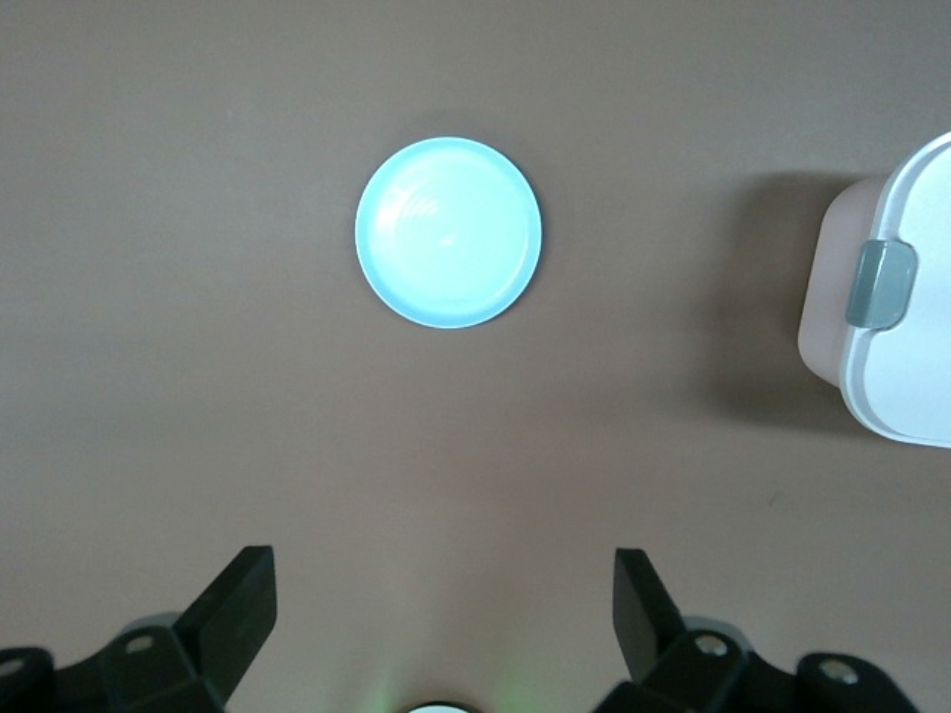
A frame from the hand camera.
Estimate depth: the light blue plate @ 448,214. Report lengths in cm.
57.7 centimetres
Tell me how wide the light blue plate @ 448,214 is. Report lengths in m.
0.184 metres
